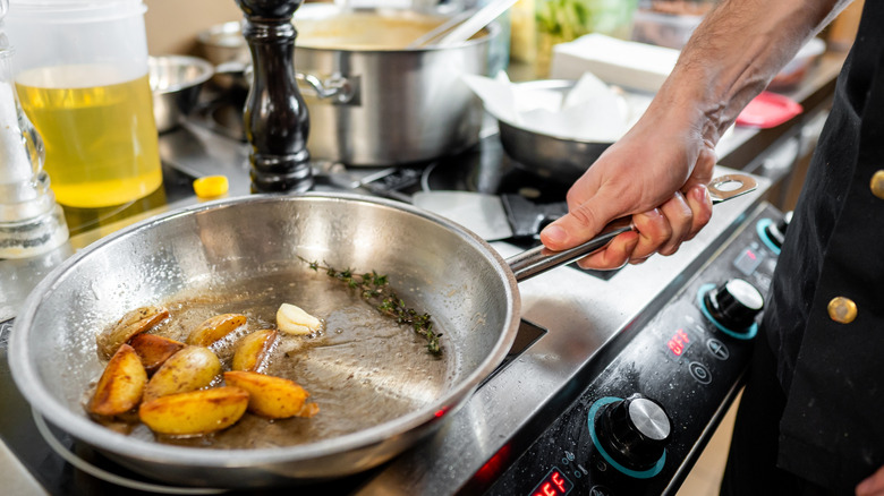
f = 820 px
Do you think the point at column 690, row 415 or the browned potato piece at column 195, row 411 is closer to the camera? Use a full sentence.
Checking the point at column 690, row 415 against the browned potato piece at column 195, row 411, the one with less depth is the browned potato piece at column 195, row 411.
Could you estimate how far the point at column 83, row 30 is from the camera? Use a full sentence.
The point at column 83, row 30 sits 612 mm from the camera.
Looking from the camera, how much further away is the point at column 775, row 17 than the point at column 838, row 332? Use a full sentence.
From the viewpoint, the point at column 775, row 17 is farther than the point at column 838, row 332 by approximately 85 mm.
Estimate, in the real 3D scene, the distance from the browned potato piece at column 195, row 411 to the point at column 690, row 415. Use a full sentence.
The straight-line distance between the browned potato piece at column 195, row 411 and the point at column 690, row 415 is 319 mm.
